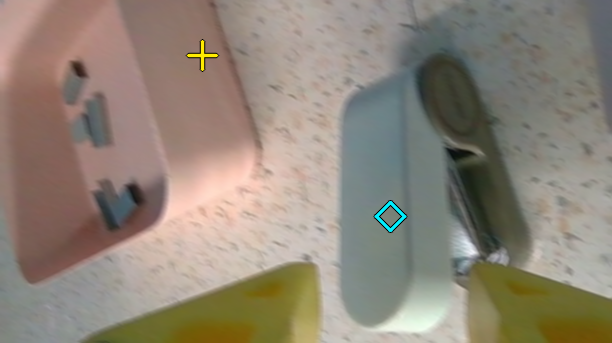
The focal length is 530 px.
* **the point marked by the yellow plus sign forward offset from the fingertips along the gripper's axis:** 11.7 cm.
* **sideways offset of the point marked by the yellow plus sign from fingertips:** 7.1 cm left.
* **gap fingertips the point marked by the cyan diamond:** 2.4 cm.
